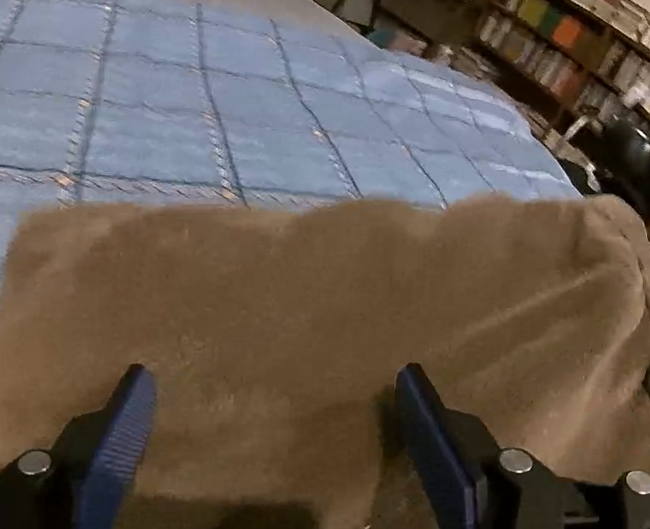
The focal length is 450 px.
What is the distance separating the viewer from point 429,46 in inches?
109.15

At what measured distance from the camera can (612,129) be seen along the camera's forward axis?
161.8 centimetres

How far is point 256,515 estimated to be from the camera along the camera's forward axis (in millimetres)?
100

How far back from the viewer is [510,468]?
0.075 metres

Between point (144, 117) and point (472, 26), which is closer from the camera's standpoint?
point (144, 117)

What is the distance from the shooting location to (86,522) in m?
0.060

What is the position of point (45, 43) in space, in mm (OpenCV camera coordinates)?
(-322, -262, 412)

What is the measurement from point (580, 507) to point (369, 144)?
0.516 m

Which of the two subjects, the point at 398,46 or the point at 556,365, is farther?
the point at 398,46

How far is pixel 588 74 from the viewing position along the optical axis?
1987mm

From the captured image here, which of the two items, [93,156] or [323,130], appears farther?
[323,130]

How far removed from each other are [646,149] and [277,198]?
6.104 feet

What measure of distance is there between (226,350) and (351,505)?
2.29 inches

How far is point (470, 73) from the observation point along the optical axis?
2.523 m

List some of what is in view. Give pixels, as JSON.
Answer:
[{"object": "brown fleece pants", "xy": [314, 321]}]

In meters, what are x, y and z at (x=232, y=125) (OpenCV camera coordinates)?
(-0.093, -0.143, 0.443)

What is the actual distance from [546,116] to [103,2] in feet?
7.917

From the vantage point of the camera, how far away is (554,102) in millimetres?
2200
